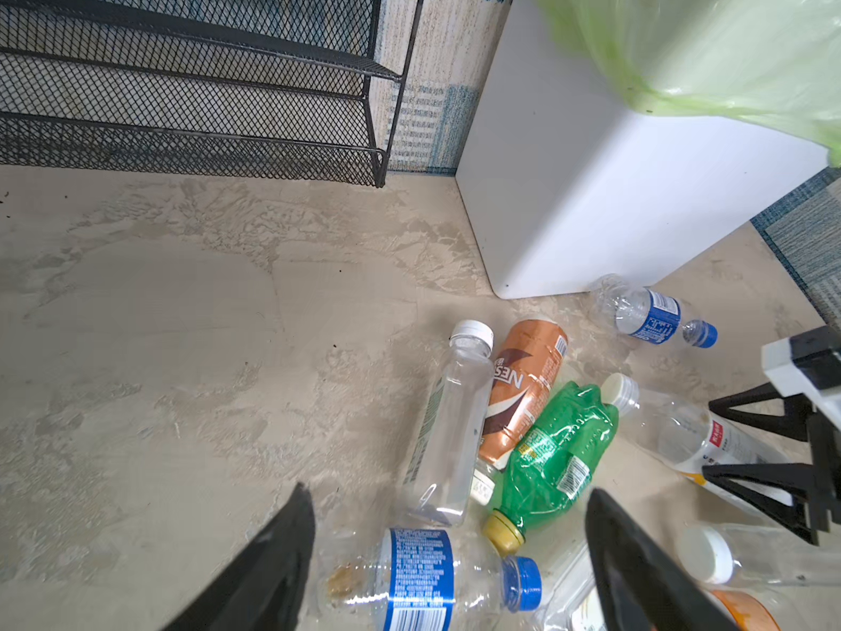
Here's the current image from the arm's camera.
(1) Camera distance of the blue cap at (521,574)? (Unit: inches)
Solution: around 10 in
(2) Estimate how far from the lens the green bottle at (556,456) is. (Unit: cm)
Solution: around 32 cm
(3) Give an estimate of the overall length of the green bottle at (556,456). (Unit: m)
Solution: around 0.15 m
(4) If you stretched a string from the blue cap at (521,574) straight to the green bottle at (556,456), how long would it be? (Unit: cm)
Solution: around 9 cm
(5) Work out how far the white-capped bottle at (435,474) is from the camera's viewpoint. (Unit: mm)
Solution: around 252 mm
